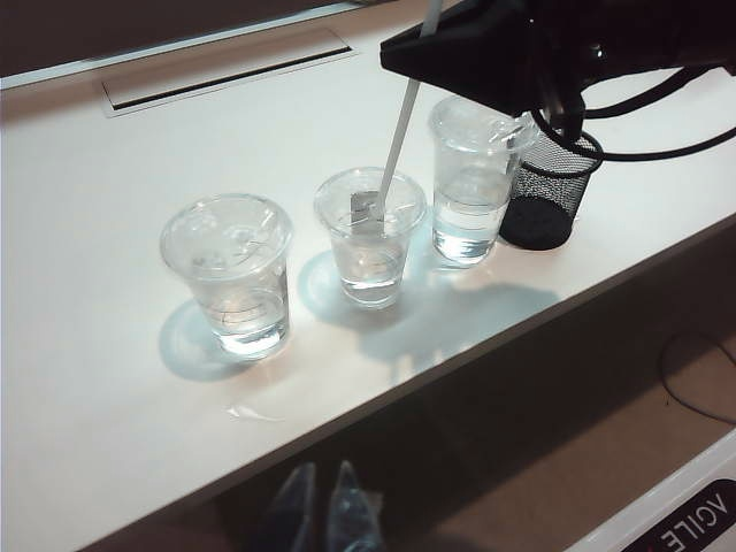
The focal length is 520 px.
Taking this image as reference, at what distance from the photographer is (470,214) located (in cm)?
49.0

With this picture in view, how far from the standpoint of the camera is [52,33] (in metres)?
0.753

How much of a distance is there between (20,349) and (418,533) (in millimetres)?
823

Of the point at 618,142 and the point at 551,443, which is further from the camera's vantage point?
the point at 551,443

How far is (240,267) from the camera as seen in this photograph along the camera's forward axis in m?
0.379

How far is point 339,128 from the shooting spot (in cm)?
71.6

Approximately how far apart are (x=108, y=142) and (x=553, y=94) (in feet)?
2.027

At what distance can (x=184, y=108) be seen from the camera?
74.4cm

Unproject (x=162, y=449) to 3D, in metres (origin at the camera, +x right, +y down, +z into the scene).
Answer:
(-0.169, 0.135, 0.412)

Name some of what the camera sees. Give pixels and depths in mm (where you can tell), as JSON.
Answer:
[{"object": "small cup", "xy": [370, 236], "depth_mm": 426}, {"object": "straw", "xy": [400, 131]}]

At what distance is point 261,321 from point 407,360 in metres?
0.133

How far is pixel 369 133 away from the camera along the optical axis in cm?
70.8

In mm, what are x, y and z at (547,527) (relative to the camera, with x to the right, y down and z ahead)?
(339, 498, 1045)

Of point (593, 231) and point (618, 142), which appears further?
point (618, 142)

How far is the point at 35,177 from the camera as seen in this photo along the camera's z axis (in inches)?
25.12

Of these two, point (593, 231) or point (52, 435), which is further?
point (593, 231)

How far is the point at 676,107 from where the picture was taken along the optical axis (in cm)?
75.6

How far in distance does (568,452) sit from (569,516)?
138 mm
